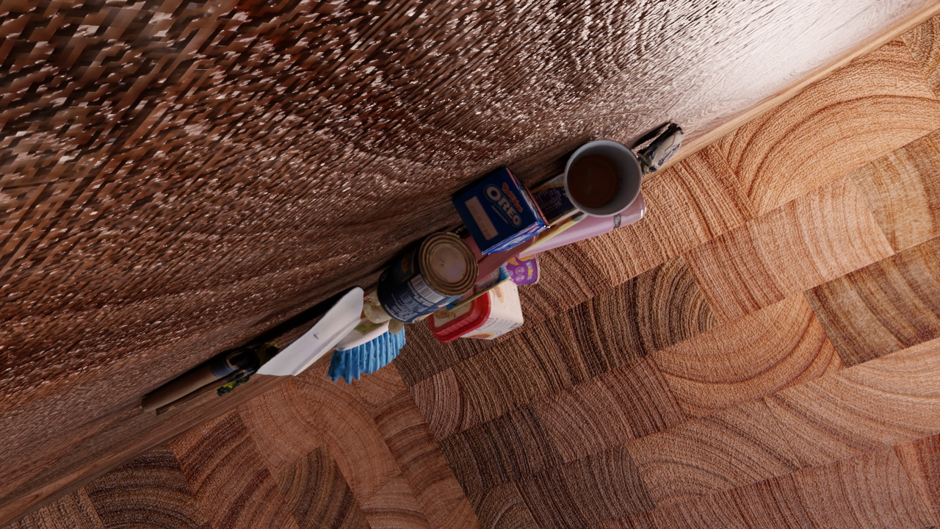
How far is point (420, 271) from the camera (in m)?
0.724
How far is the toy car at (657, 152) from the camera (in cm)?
99.3
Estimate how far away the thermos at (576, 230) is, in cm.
98.9
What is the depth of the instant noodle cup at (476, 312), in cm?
103.4
